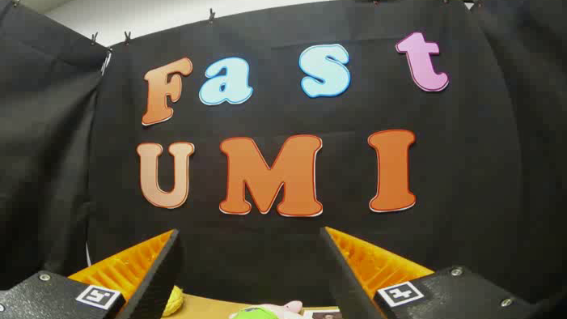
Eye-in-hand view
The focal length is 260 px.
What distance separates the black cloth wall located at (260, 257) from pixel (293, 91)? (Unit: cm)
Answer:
69.3
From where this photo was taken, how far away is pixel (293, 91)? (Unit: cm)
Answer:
95.1
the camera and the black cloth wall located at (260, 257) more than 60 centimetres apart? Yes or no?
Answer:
yes
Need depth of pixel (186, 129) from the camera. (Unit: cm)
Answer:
102.1
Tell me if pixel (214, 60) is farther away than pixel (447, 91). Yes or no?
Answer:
yes
